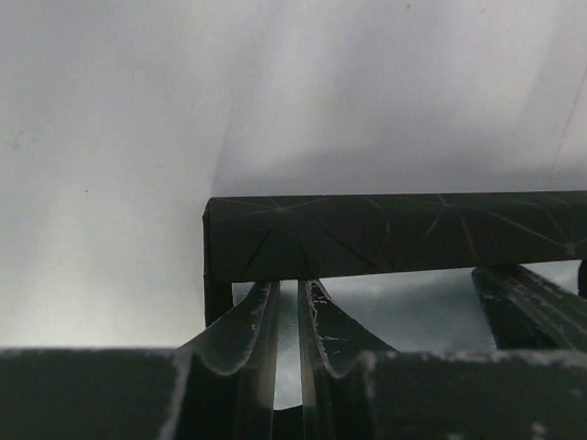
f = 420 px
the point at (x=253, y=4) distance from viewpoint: 13 centimeters
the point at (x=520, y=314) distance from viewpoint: 13 centimeters
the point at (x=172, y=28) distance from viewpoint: 13 centimeters
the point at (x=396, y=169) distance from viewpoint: 16 centimeters
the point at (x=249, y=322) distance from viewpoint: 9 centimeters
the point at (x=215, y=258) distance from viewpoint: 12 centimeters
